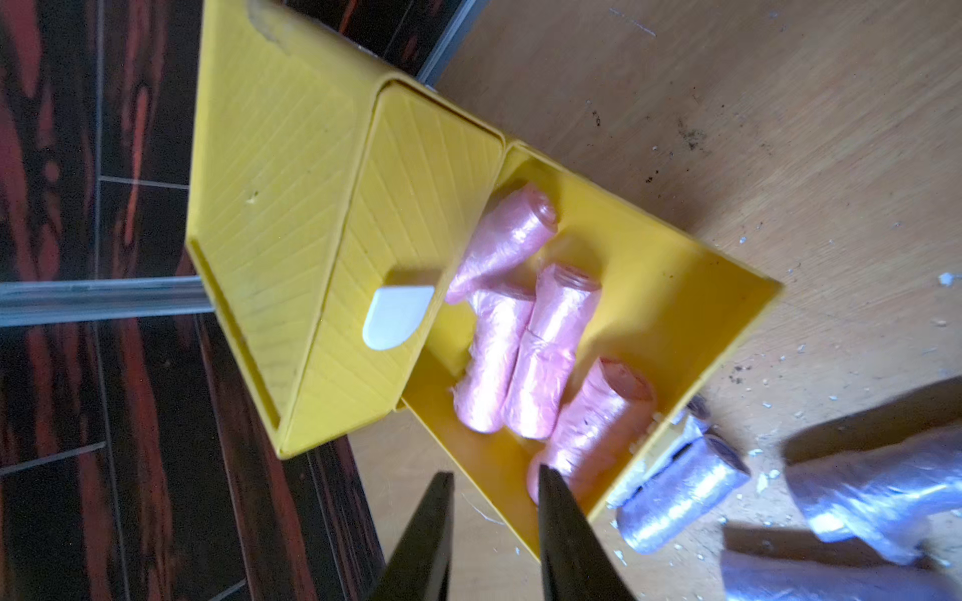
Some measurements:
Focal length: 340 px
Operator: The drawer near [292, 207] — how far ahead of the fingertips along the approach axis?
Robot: approx. 0.099 m
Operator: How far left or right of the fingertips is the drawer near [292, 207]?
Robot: 0.095 m left
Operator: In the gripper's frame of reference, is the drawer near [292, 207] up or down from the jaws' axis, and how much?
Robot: 0.052 m up
